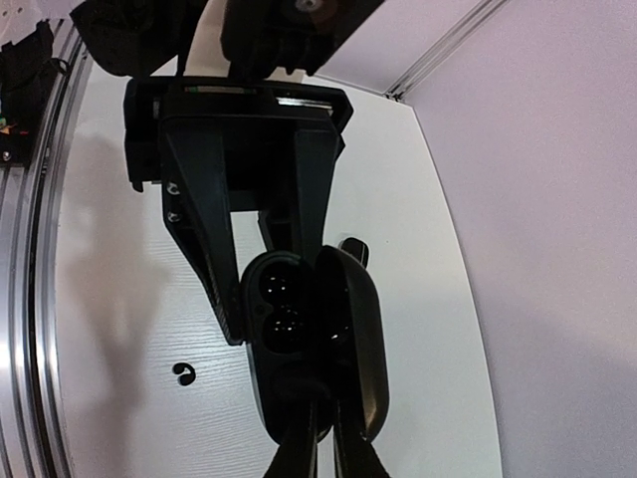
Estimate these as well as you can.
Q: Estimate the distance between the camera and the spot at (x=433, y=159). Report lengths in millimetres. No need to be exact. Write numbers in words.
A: seven hundred thirty-two millimetres
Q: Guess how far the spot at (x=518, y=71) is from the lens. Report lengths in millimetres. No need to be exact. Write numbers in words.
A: five hundred twenty-four millimetres
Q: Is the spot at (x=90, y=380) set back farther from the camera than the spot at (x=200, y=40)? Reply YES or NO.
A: YES
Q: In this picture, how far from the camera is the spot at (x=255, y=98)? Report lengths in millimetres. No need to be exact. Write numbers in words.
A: one hundred twenty-eight millimetres
